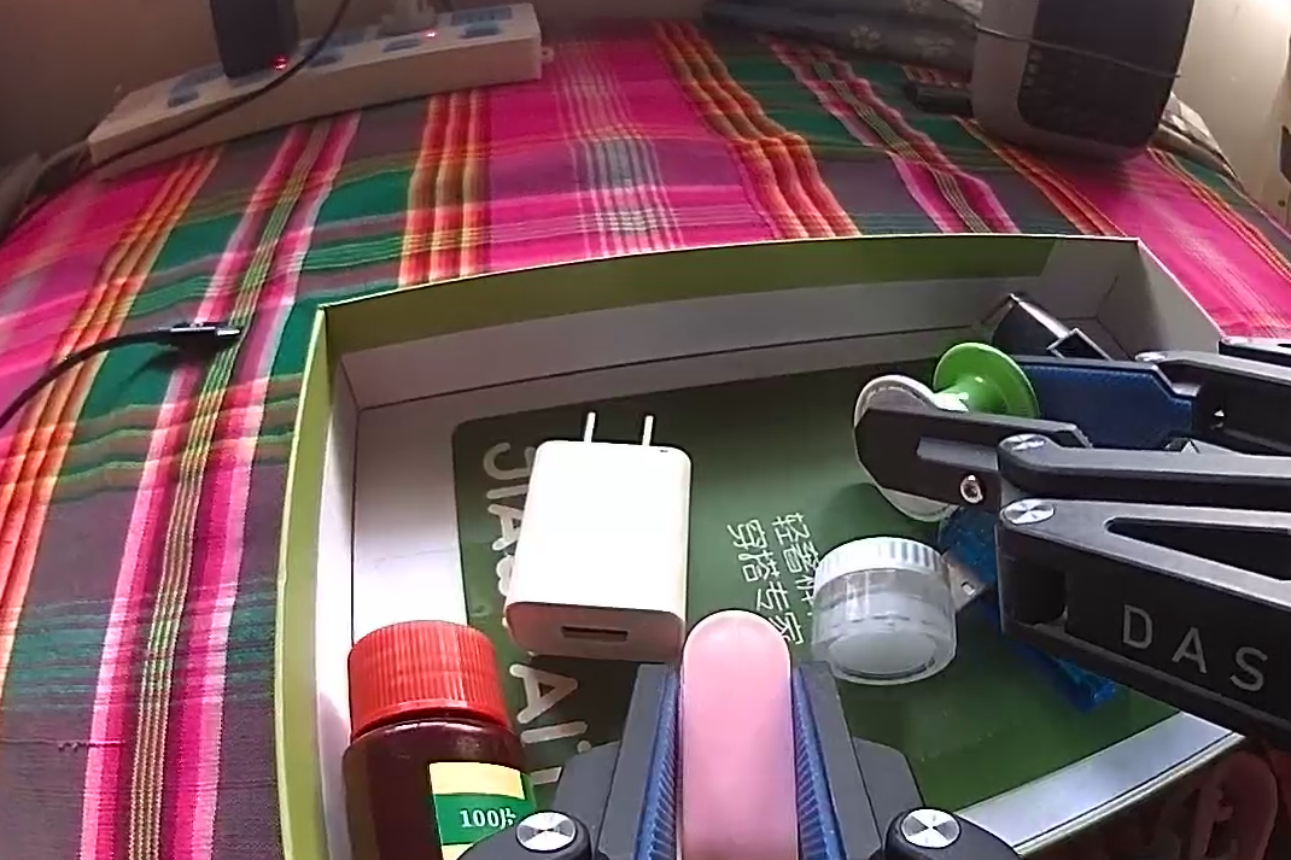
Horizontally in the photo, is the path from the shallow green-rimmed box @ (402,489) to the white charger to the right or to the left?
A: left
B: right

B

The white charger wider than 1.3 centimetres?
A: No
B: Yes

B

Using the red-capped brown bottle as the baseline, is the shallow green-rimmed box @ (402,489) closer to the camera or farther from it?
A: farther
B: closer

A

